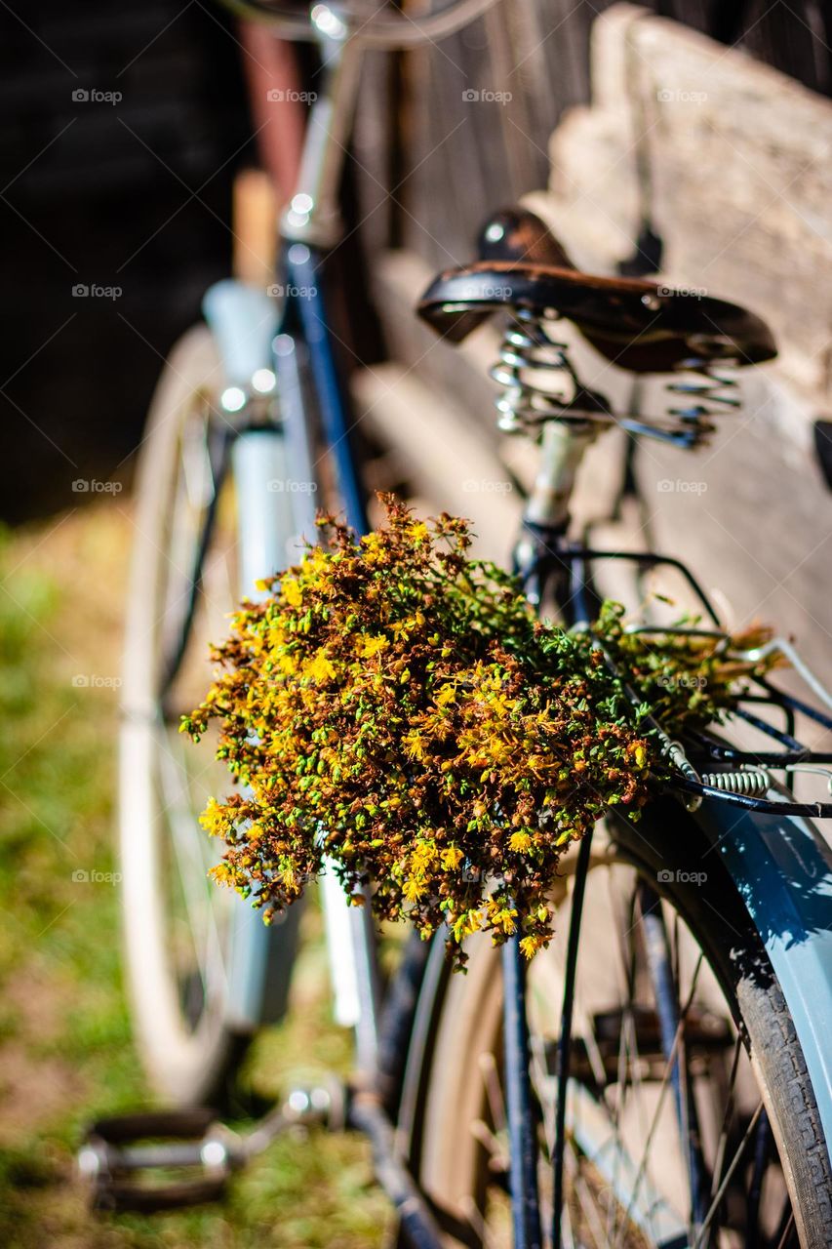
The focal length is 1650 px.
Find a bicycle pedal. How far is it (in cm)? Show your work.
Pixel: (158, 1159)
Opposite edges: (79, 1168), (241, 1150)
Size in the image = √((241 - 79)² + (1168 - 1150)²) = 163 px
True size ≈ 12.0 cm
Depth = focal length × true size / size in the image = 1650 × 12.0 / 163 = 121.5 cm
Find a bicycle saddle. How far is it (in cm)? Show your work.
Pixel: (590, 303)
Opposite edges: (440, 273), (774, 348)
Size in the image = √((774 - 440)² + (348 - 273)²) = 342 px
True size ≈ 19.0 cm
Depth = focal length × true size / size in the image = 1650 × 19.0 / 342 = 91.7 cm
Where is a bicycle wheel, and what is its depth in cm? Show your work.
Pixel: (175, 776)
Opposite edges: (187, 1101), (200, 326)
Size in the image = √((200 - 187)² + (1101 - 326)²) = 775 px
True size ≈ 68.2 cm
Depth = focal length × true size / size in the image = 1650 × 68.2 / 775 = 145.2 cm
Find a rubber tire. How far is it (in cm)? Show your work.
Pixel: (138, 843)
Opposite edges: (169, 1100), (175, 350)
Size in the image = √((175 - 169)² + (1100 - 350)²) = 750 px
True size ≈ 65.9 cm
Depth = focal length × true size / size in the image = 1650 × 65.9 / 750 = 145.0 cm
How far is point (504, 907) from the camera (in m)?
0.793
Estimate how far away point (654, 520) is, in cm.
128.3
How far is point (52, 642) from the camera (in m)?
1.874
